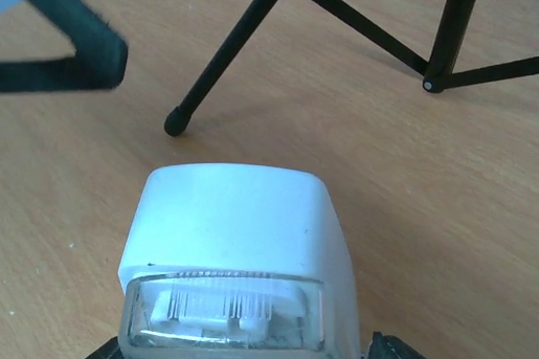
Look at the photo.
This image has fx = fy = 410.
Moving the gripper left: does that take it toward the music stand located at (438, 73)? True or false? false
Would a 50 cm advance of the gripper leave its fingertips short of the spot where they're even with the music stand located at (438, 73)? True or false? false
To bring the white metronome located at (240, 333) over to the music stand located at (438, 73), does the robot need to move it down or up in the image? up
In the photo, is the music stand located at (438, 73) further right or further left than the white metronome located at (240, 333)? right
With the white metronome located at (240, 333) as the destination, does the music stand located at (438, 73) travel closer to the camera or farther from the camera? closer
